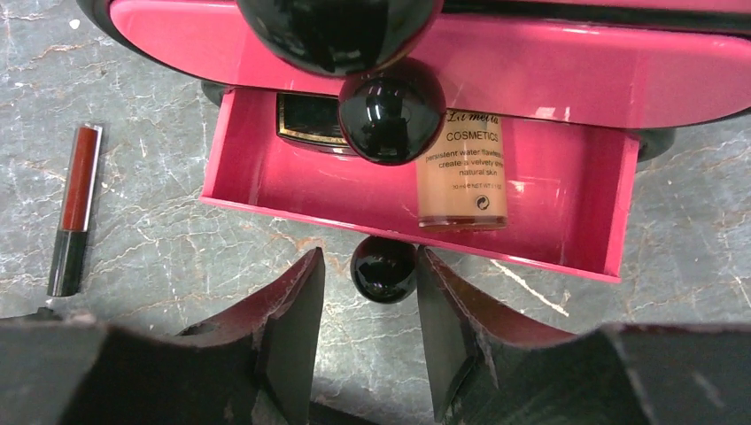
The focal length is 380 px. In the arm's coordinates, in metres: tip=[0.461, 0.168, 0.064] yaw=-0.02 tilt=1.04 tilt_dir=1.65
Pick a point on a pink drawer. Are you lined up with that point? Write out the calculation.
Pink drawer: at (569, 161)
Spot straight below the gripper: (369, 256)
Error right in the picture ≈ 0.088 m
Error up in the picture ≈ 0.045 m
Picture right, in the arm's axes = (cos(yaw), sin(yaw)) = (cos(-0.02), sin(-0.02)) = (1.000, -0.020)
Picture up, in the arm's axes = (-sin(yaw), cos(yaw)) = (0.020, 1.000)
Move = error right × picture right + error up × picture up = 0.088 × (1.000, -0.020) + 0.045 × (0.020, 1.000) = (0.089, 0.043) m
New position = tip + move = (0.461, 0.168) + (0.089, 0.043) = (0.550, 0.211) m
Length of the move = √(0.089² + 0.043²) = 0.099 m
Lined up (within 0.02 m)? 0.099 ≥ 0.02, so no
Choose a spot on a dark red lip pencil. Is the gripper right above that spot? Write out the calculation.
Dark red lip pencil: at (69, 251)
Spot straight below the gripper: (369, 256)
Error right in the picture ≈ -0.185 m
Error up in the picture ≈ 0.005 m
Picture right, in the arm's axes = (cos(yaw), sin(yaw)) = (cos(-0.02), sin(-0.02)) = (1.000, -0.020)
Picture up, in the arm's axes = (-sin(yaw), cos(yaw)) = (0.020, 1.000)
Move = error right × picture right + error up × picture up = -0.185 × (1.000, -0.020) + 0.005 × (0.020, 1.000) = (-0.185, 0.009) m
New position = tip + move = (0.461, 0.168) + (-0.185, 0.009) = (0.276, 0.177) m
Length of the move = √((-0.185)² + 0.009²) = 0.185 m
Lined up (within 0.02 m)? 0.185 ≥ 0.02, so no
